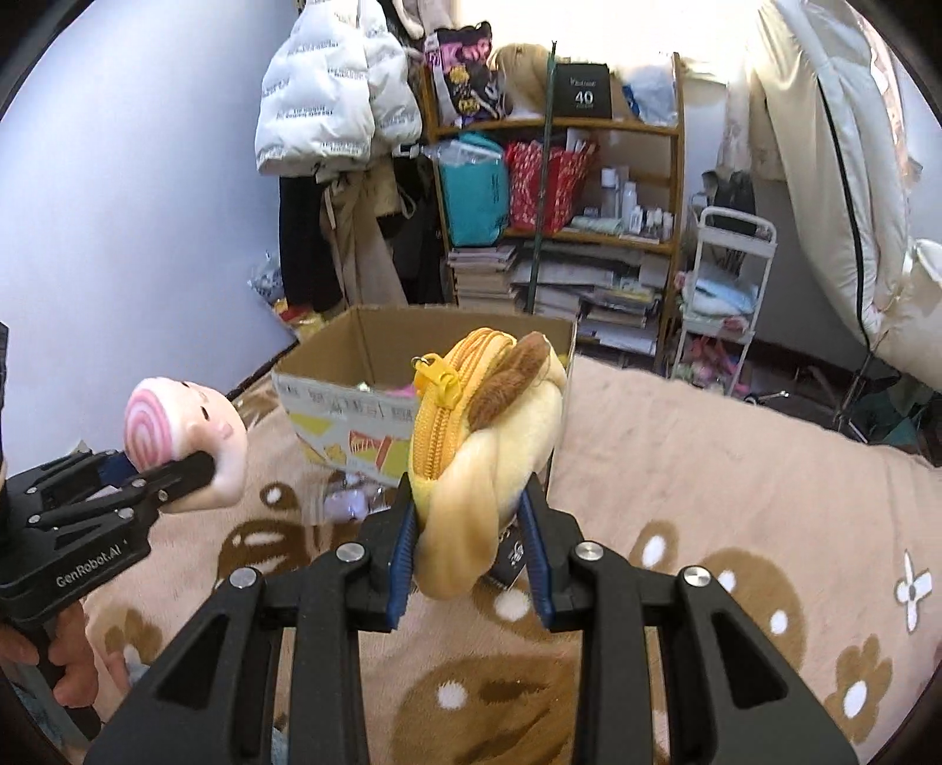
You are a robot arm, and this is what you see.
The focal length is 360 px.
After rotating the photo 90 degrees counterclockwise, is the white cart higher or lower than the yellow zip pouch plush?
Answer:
higher
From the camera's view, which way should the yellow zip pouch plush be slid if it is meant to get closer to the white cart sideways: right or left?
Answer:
right
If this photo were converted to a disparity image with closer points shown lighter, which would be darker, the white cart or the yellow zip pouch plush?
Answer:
the white cart
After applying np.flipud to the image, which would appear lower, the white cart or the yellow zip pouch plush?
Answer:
the white cart
